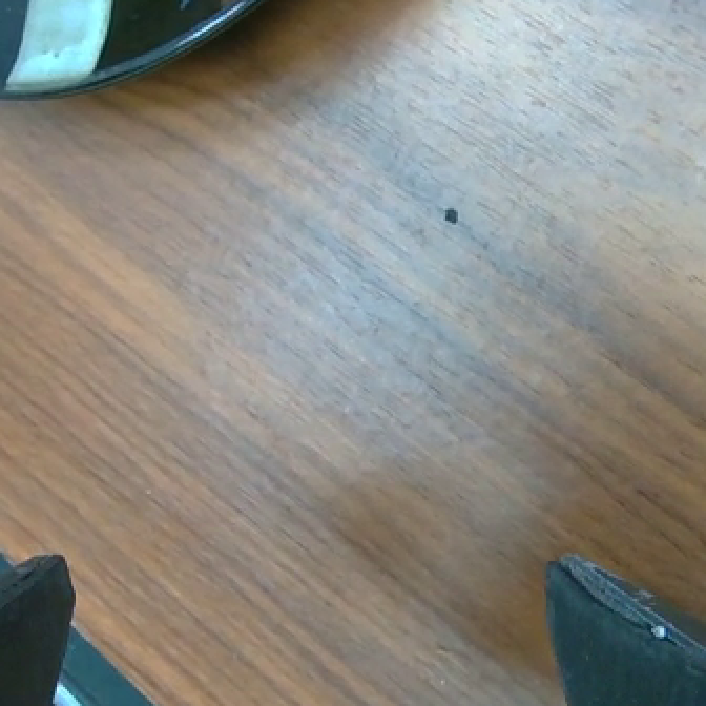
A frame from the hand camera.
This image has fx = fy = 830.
> How far in front of the tool tip does the dark teal plate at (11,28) sit along the approach axis, ignoring sideways offset?
12.0 cm
> Which way is the dark teal plate, left or right of the gripper jaws?
left
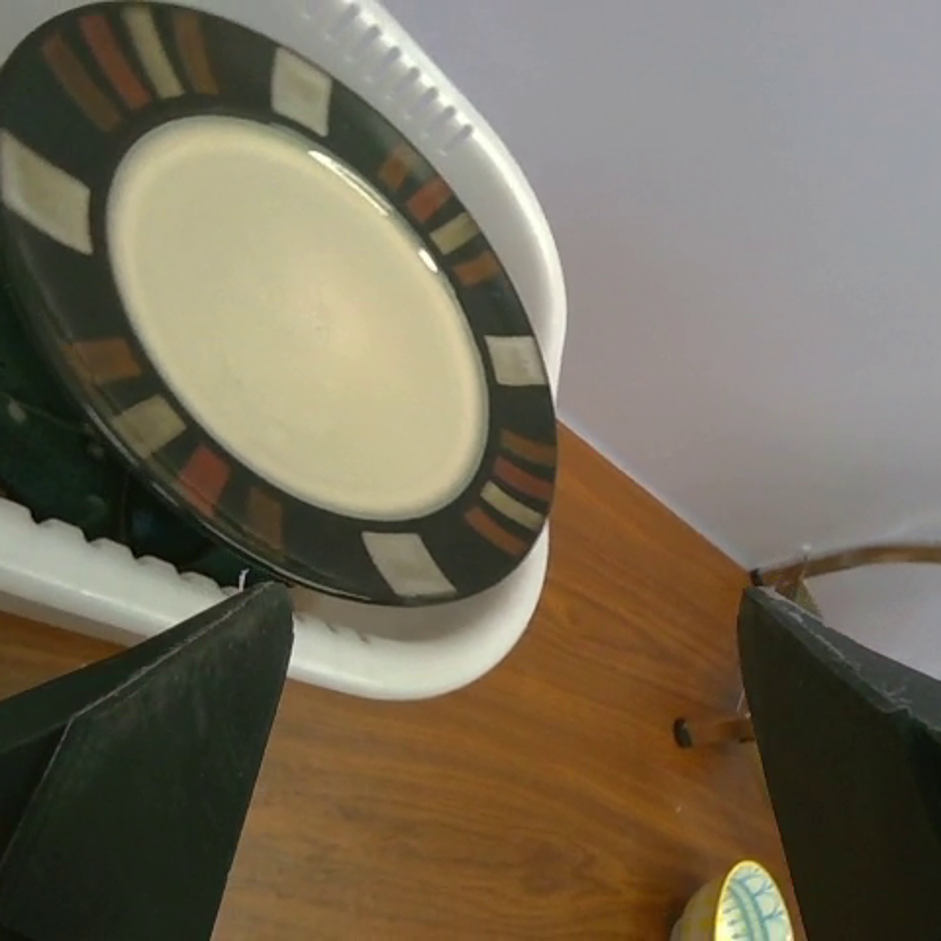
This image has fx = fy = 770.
> How far in front of the tool tip does the plate at (275,308) sit along the approach axis, ignoring sideways offset?
13.6 cm
> Which way is the plate at (275,308), left or right of the gripper jaws?
left
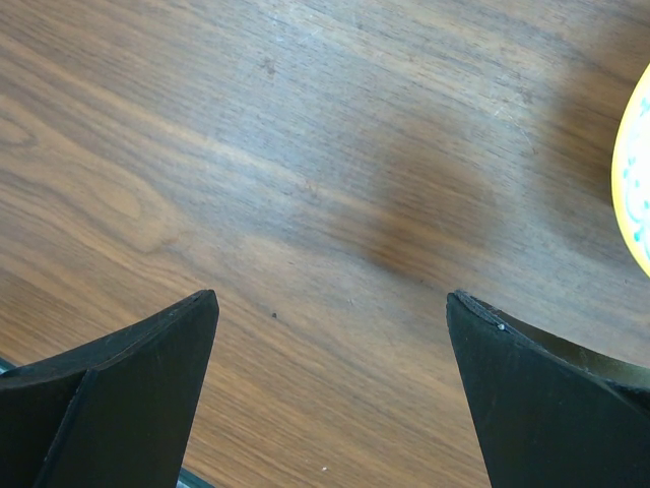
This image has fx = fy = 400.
> How far in front of the tool tip does the yellow patterned bowl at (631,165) sit along the approach axis, ignoring sideways offset?
2.9 cm
> Which way is the yellow patterned bowl, left or right of the gripper jaws?
right
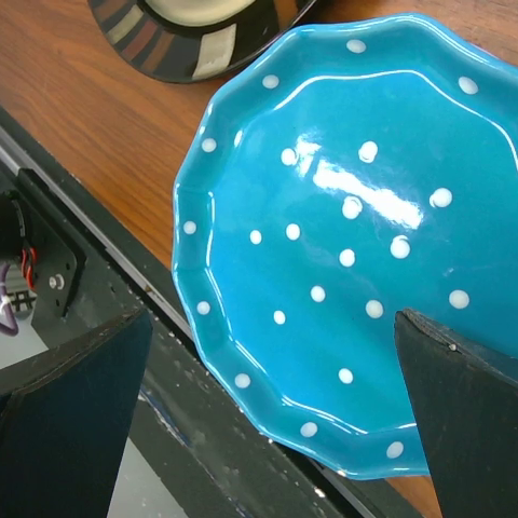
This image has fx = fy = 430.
> How far in front of the tool tip does the blue white-dotted scalloped plate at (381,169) sit along the approach axis, ignoring sideways offset?
6.3 cm
> Which way is the blue white-dotted scalloped plate, left or right of the gripper jaws?
right
